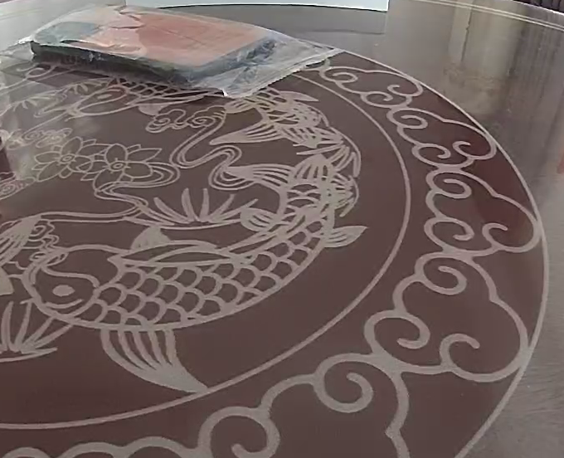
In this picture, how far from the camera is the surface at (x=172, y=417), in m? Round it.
0.12 metres
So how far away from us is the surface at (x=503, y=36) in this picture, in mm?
374 millimetres
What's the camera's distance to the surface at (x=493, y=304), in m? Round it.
0.16 metres
